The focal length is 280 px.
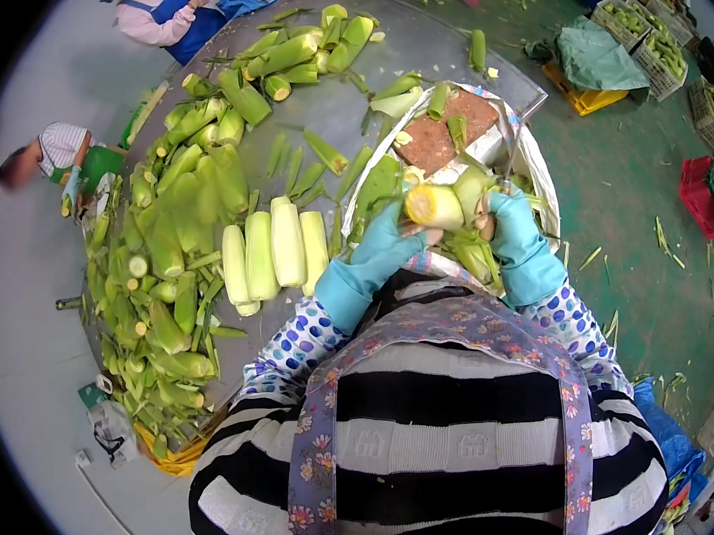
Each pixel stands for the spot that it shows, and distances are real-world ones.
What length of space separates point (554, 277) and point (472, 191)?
0.513 feet

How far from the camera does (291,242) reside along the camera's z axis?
0.520 metres

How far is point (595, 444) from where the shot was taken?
0.349 feet

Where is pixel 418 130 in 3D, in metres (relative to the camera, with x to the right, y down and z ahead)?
(0.125, -0.291, 0.519)

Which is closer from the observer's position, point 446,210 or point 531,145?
point 446,210

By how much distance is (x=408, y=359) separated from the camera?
0.604 ft

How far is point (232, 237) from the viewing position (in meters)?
0.592

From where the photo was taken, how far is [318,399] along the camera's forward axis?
0.184 meters

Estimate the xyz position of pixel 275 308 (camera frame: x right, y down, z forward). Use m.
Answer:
(-0.209, 0.104, 0.677)

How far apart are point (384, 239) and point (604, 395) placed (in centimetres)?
35.2

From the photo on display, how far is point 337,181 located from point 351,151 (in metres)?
0.078

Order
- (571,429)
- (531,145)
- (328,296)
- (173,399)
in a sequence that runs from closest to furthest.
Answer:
1. (571,429)
2. (328,296)
3. (531,145)
4. (173,399)

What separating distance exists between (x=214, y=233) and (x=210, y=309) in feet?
0.734

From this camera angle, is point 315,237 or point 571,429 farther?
point 315,237

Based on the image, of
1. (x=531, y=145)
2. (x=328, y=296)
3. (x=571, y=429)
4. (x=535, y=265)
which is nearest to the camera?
(x=571, y=429)

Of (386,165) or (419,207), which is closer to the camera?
(419,207)

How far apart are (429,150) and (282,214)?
328 millimetres

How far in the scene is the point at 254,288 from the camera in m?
0.532

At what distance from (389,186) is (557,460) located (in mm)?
511

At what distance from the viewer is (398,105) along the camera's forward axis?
53.2cm

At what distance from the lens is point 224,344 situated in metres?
0.737

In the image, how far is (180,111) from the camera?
0.619 meters

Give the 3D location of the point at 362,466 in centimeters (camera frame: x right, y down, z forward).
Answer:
(0.0, 12.2, 13.5)
